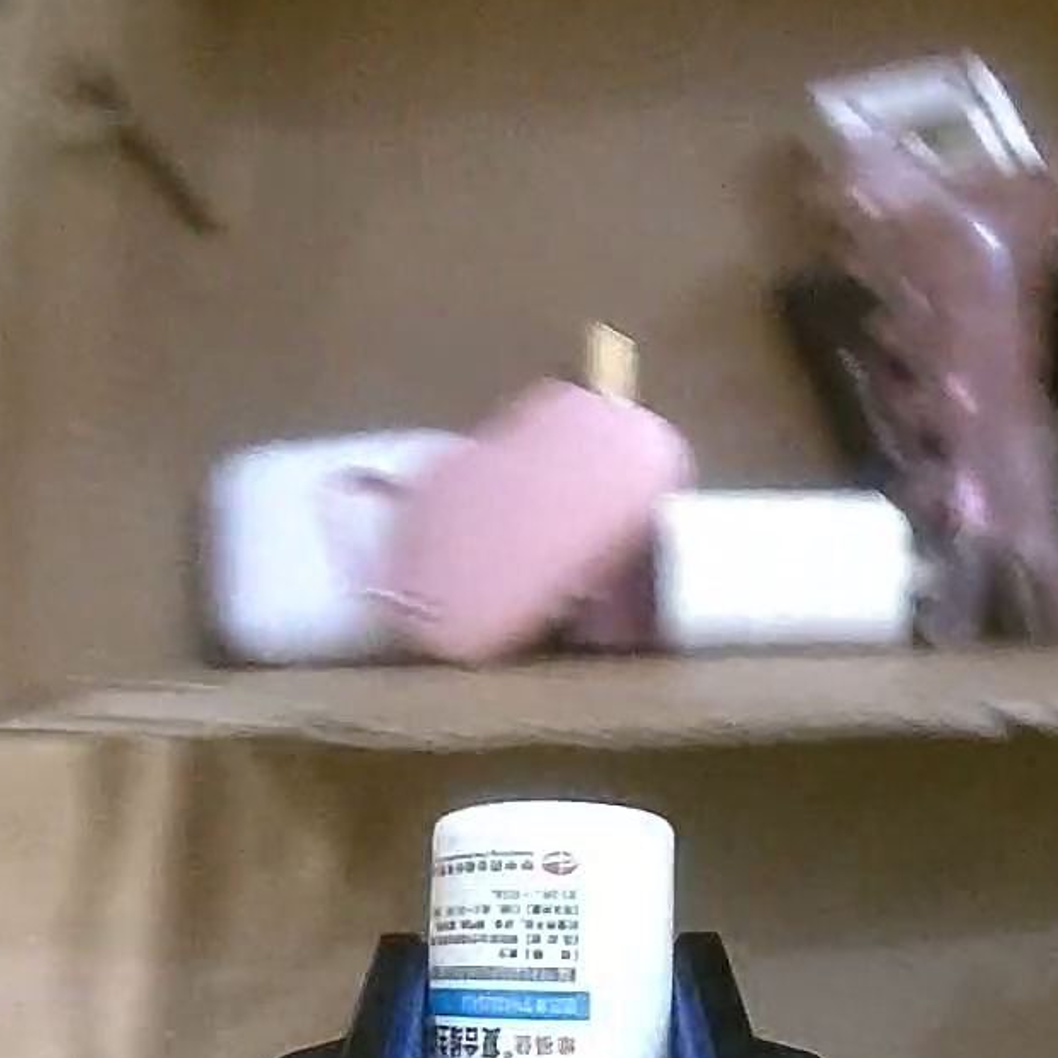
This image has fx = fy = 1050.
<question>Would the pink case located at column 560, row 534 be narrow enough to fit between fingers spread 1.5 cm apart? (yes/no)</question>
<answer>No</answer>
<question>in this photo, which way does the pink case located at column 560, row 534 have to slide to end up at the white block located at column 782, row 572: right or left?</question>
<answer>Right</answer>
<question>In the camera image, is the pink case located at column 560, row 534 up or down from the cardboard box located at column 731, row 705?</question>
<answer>Up</answer>
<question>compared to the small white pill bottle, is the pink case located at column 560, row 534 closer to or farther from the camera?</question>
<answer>Farther</answer>
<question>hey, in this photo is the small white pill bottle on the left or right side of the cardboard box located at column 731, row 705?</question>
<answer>Left</answer>
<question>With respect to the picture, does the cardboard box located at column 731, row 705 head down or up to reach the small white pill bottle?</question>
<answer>Down</answer>
